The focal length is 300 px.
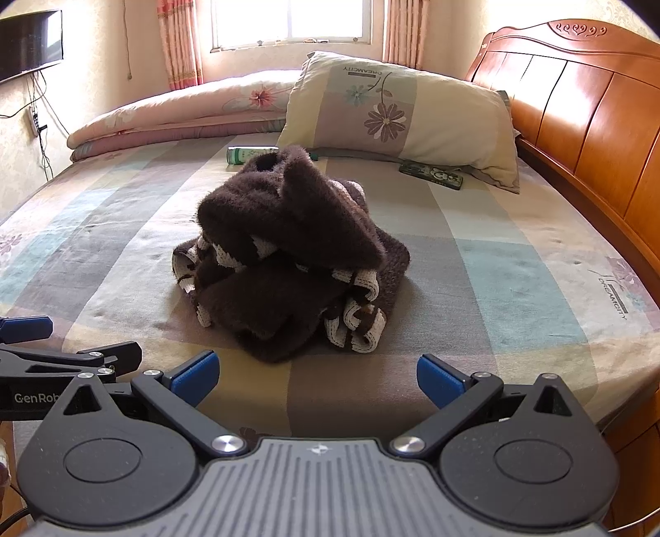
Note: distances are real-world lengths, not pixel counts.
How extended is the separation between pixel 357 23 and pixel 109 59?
2076 millimetres

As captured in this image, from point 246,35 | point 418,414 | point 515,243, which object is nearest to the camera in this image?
point 418,414

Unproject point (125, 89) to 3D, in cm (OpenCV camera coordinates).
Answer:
(-166.0, -164.3, 183.0)

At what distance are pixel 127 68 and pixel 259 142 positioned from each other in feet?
7.28

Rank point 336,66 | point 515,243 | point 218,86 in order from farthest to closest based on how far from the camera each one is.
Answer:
point 218,86 > point 336,66 > point 515,243

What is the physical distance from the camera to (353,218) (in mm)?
251

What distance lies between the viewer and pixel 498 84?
1071 millimetres

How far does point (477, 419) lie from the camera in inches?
2.71

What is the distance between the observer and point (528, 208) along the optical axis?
598 millimetres

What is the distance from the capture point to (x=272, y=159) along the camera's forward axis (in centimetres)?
35.0

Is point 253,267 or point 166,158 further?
point 166,158

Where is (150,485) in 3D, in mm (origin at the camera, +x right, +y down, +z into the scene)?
(-31, 37, 40)

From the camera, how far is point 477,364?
30.8 centimetres

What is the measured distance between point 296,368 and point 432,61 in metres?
2.65

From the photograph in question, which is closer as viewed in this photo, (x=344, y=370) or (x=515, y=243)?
(x=344, y=370)

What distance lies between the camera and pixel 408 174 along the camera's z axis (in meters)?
0.69

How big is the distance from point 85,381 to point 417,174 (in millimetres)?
744

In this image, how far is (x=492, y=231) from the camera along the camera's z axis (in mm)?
512

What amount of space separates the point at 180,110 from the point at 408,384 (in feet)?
3.70

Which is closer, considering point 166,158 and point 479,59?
point 166,158

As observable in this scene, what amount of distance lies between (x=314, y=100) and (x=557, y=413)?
83.2cm

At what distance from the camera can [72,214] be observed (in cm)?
60.5

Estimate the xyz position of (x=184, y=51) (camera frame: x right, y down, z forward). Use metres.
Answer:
(-1.147, -1.951, 1.855)
